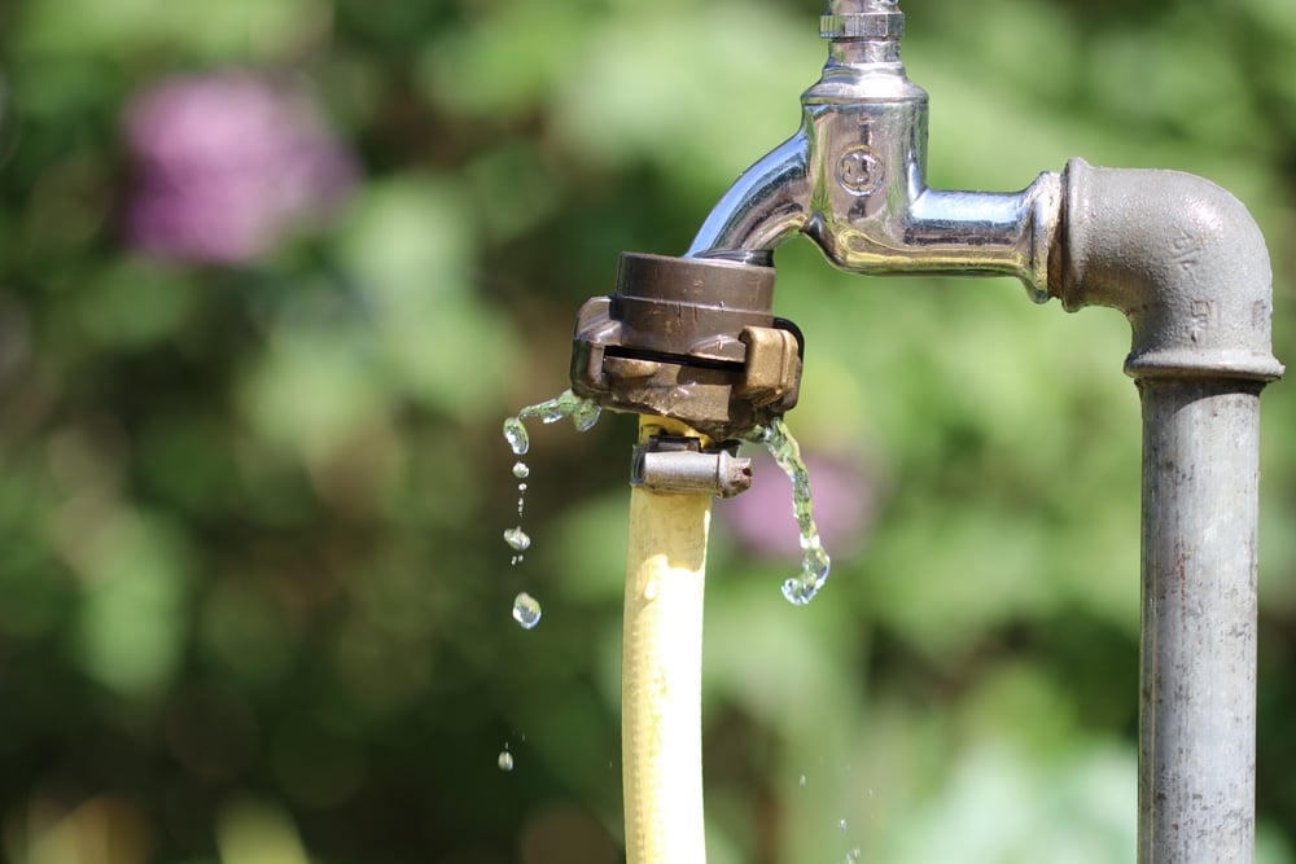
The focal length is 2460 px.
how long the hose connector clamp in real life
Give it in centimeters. 4.2 centimeters
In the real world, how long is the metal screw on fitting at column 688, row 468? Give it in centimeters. 2.2 centimeters
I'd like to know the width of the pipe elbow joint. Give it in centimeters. 3.8 centimeters
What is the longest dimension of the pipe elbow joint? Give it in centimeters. 5.5 centimeters
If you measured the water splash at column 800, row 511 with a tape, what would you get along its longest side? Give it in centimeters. 3.8 centimeters
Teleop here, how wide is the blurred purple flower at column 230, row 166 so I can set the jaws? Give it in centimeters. 8.1 centimeters
